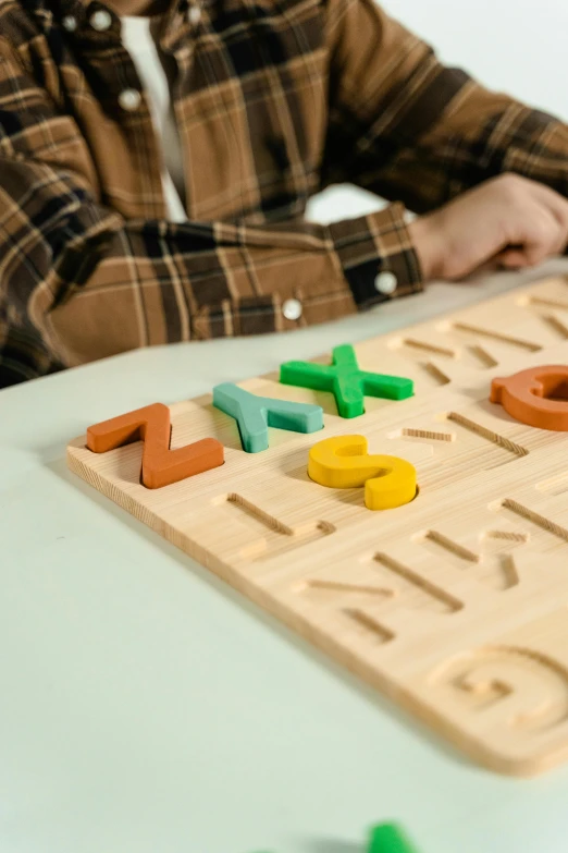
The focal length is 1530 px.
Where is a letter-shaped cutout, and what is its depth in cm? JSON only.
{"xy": [156, 446], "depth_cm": 64.2}
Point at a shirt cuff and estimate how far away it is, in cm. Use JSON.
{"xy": [378, 256], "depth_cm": 82.8}
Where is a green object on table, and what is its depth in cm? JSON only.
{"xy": [346, 381], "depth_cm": 68.8}
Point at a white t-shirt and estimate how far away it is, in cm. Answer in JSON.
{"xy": [158, 110], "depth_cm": 90.9}
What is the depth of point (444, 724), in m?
0.508
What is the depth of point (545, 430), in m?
0.651
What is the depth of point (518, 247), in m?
0.858
